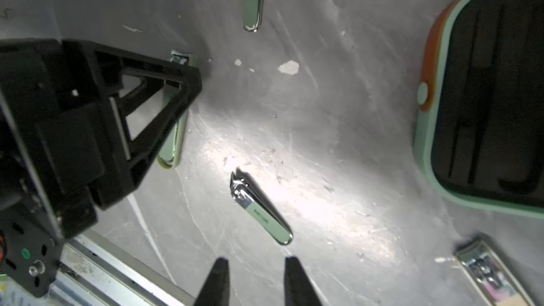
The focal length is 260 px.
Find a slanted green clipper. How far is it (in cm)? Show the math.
Position in the image: (261, 209)
Opposite edges: (231, 173), (287, 245)
Span in the image = sqrt((287 - 231)**2 + (245 - 173)**2) = 91 px
Actual span ~ 6.2 cm
Distance from the camera = focal length * actual span / span in the image = 260 * 6.2 / 91 = 17.7 cm
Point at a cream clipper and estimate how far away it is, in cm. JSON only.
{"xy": [516, 303], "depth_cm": 15.1}
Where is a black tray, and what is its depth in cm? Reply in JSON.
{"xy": [523, 91], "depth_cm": 13.1}
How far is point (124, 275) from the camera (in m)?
0.231
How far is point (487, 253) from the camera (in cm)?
15.2
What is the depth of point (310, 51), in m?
0.165
